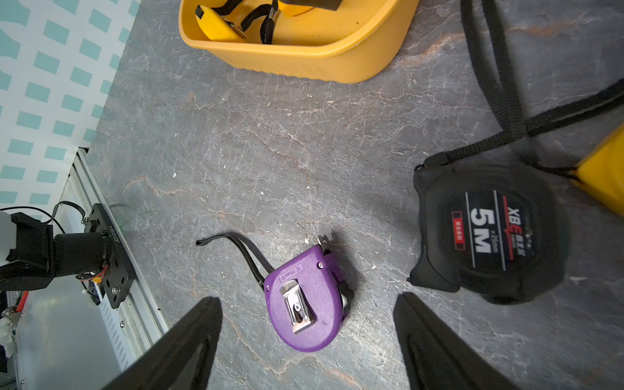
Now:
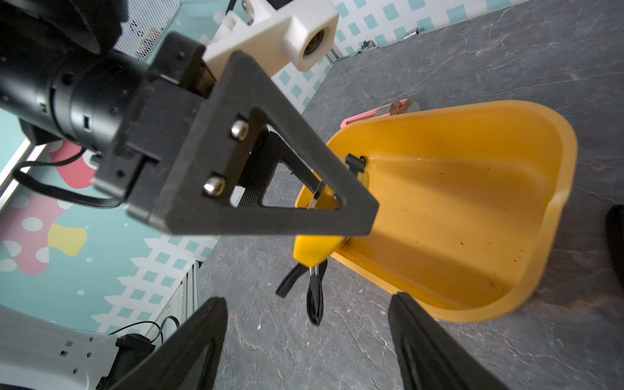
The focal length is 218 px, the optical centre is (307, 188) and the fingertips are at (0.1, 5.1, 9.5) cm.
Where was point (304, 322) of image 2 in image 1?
[218, 151]
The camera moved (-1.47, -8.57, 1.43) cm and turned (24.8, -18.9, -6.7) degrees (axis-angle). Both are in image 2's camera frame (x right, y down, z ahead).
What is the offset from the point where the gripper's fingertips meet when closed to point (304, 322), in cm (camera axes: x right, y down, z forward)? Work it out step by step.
In image 1: (218, 151)
Lens distortion: small, but non-square pixels can throw off triangulation
Depth by eye ≈ 28.5 cm
Right of the camera ≈ -0.4 cm
Down from the camera ≈ 16.3 cm
From the fingertips = (right, down, depth) − fingertips = (-0.4, 16.3, 28.5) − (0.1, 5.1, 9.5) = (-0.5, 11.2, 19.0) cm
Between the fingers? no
